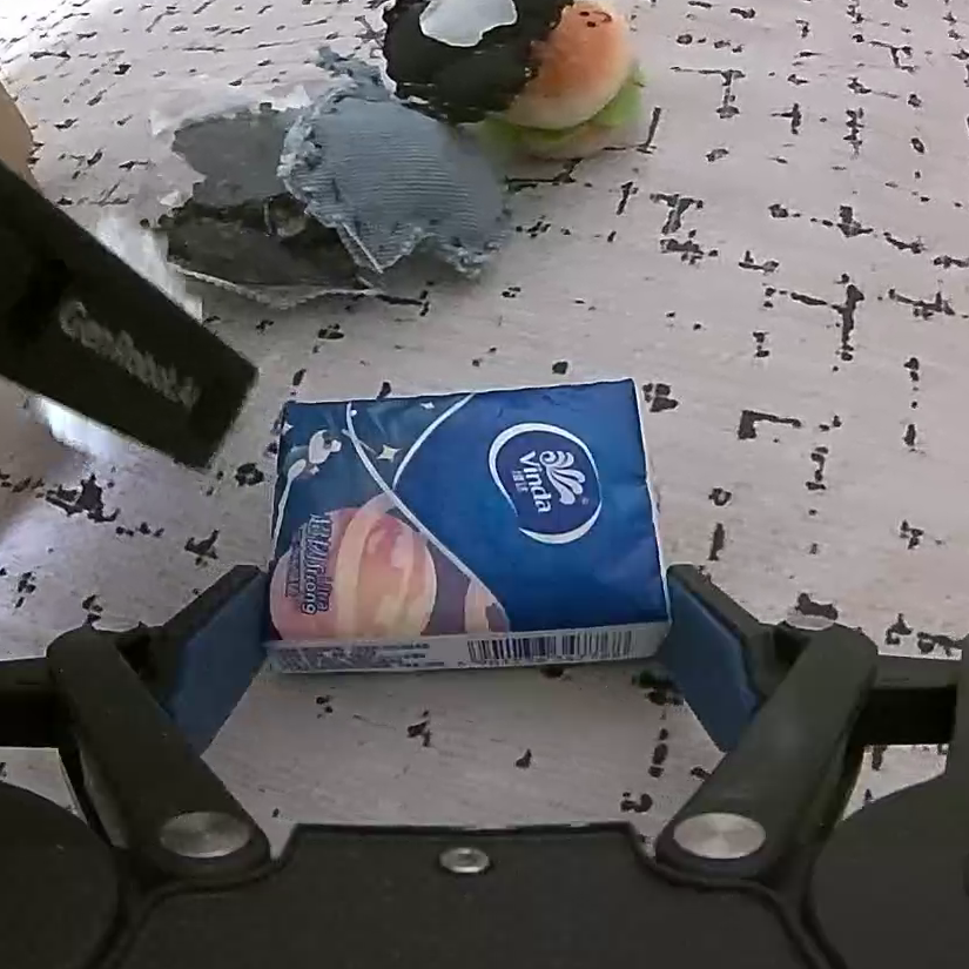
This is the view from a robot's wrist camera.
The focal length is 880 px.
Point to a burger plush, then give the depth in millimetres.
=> (x=581, y=80), 227mm
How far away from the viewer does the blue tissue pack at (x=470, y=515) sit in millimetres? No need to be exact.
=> 139mm
